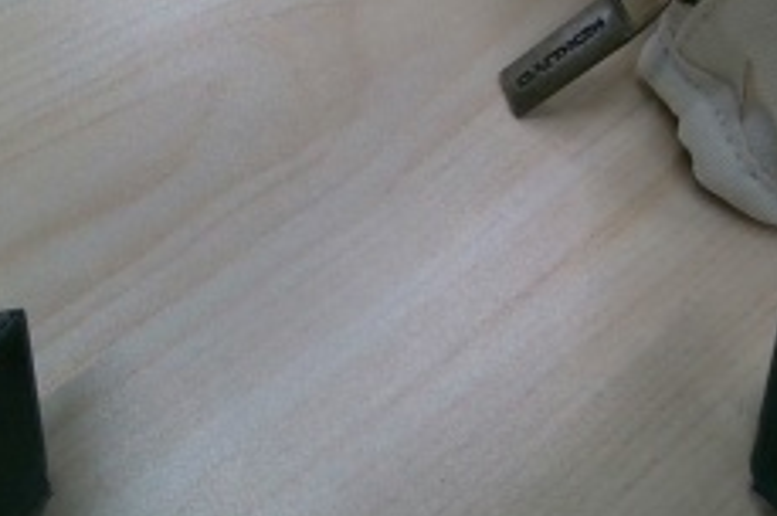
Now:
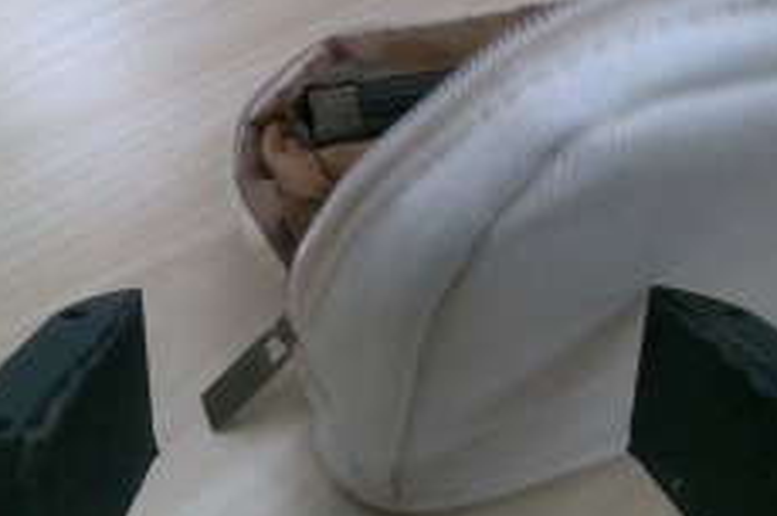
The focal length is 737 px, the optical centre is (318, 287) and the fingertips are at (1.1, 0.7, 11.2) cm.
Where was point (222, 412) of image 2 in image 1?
[533, 93]
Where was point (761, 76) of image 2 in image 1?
out of view
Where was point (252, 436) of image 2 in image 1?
[571, 126]
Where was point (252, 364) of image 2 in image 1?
[596, 25]
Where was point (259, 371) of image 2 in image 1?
[605, 36]
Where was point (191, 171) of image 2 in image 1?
out of view
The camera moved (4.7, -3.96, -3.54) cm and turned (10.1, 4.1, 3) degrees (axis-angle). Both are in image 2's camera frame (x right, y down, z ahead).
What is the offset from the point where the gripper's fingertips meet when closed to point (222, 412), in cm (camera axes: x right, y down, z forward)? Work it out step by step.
In image 1: (533, 93)
Lens distortion: small
With the camera's turn undone = (533, 93) rotated by (-10.1, -4.1, -3) degrees = (465, 220)
Shift in x = 465 - 222 = 243 px
Pixels from centre = 465 - 318 = 147 px
Depth = (focal length · move right - pixels from centre · move ahead) / shift = (737 · 4.7 - 147 · (-3.54)) / 243 = (3463.9 - (-520.38)) / 243 = 3984.28 / 243 = 16.4 cm
Right of the camera = (x - centre x) · depth / focal length = (222 - 318) · 16.4 / 737 = -2.1 cm
Down from the camera = (y - centre y) · depth / focal length = (412 - 287) · 16.4 / 737 = 2.8 cm
Offset = (right, down, depth) - fingertips = (-2.1, 2.8, 16.4) - (1.1, 0.7, 11.2) = (-3.2, 2.1, 5.2) cm
Between the fingers? no
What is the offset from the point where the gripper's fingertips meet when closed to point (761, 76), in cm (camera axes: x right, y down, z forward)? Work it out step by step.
In image 1: out of view, so can't triangulate
Estimated depth ≈ 10.0 cm
Right of the camera = (x - centre x) · depth / focal length = (761 - 318) · 10.0 / 737 = 6.0 cm
Down from the camera = (y - centre y) · depth / focal length = (76 - 287) · 10.0 / 737 = -2.9 cm
Offset = (right, down, depth) - fingertips = (6.0, -2.9, 10.0) - (1.1, 0.7, 11.2) = (4.9, -3.6, -1.2) cm
Between the fingers? no
